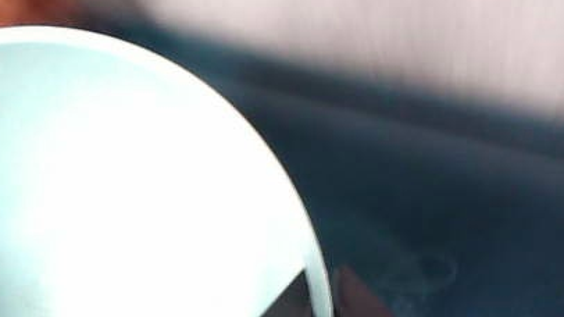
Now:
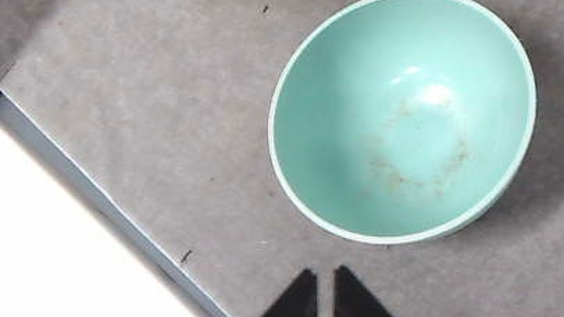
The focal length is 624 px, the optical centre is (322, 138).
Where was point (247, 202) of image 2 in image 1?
out of view
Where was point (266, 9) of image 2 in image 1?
out of view
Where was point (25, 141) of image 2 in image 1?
out of view
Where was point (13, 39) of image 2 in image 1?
out of view
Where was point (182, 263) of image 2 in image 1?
out of view
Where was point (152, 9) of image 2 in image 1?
out of view
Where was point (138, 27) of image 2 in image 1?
out of view
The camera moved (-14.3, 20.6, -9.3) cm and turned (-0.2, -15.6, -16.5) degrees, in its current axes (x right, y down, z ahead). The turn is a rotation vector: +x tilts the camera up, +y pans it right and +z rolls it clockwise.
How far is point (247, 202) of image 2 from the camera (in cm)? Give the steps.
Match in image 1: out of view, so can't triangulate
Depth by eye ≈ 35.2 cm
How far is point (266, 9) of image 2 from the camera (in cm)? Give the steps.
Match in image 1: out of view, so can't triangulate
Depth by eye ≈ 39.3 cm
